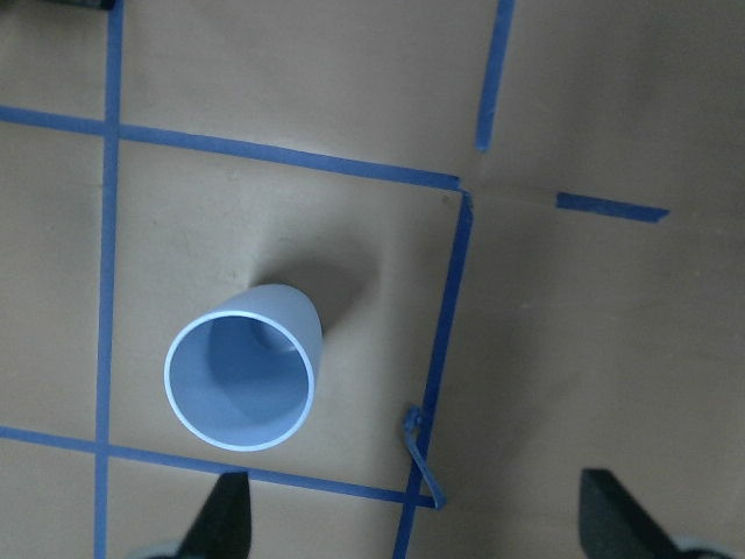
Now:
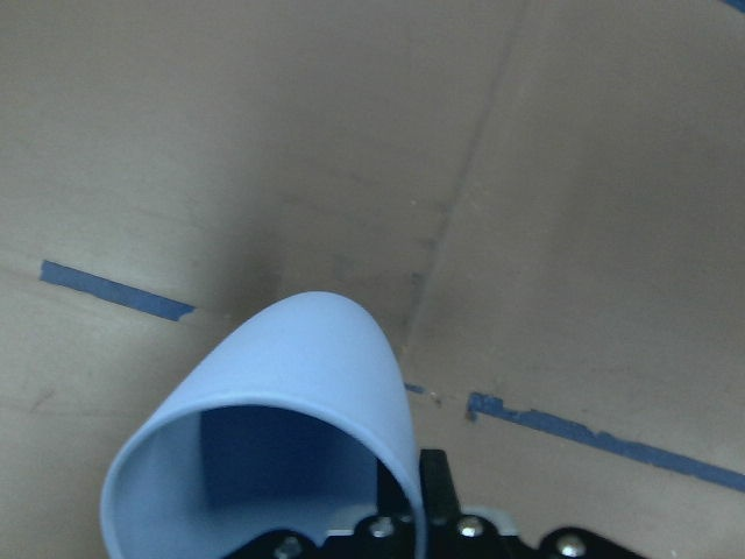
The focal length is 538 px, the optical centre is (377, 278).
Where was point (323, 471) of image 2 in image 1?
out of view
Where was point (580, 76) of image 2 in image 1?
out of view
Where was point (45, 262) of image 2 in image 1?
[560, 193]
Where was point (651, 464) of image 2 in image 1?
out of view
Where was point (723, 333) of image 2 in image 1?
out of view
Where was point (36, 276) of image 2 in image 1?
[554, 205]
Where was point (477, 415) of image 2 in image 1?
out of view
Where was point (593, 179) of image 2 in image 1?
out of view
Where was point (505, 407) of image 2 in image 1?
out of view
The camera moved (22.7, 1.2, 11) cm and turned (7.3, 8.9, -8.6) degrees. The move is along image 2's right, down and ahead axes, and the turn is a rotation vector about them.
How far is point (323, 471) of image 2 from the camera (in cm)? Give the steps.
Same point in image 1: out of view, so can't triangulate
Estimated depth ≈ 19.6 cm
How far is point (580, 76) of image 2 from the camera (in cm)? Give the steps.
Same point in image 1: out of view, so can't triangulate
Estimated depth ≈ 26.6 cm
